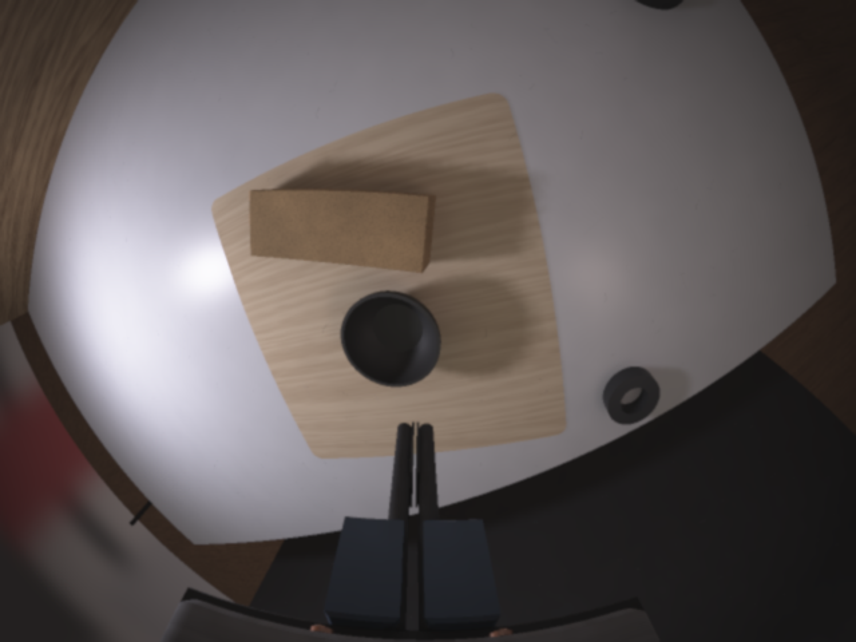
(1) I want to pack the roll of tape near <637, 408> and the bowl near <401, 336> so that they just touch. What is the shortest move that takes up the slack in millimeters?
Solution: 177 millimetres
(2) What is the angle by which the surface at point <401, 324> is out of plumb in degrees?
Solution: 90°
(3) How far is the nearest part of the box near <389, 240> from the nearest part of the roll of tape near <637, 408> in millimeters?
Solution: 216 millimetres
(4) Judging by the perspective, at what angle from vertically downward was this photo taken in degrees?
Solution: 23°
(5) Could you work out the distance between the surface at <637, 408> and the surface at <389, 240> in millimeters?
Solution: 298 millimetres
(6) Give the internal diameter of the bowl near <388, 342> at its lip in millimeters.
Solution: 83 millimetres
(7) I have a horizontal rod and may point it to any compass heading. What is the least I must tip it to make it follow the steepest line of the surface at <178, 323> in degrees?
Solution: 0°
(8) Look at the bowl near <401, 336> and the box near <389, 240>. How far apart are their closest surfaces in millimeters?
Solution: 20 millimetres
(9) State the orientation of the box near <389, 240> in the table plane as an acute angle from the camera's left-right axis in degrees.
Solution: 5°
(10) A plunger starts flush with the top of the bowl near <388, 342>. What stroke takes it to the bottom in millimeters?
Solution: 32 millimetres
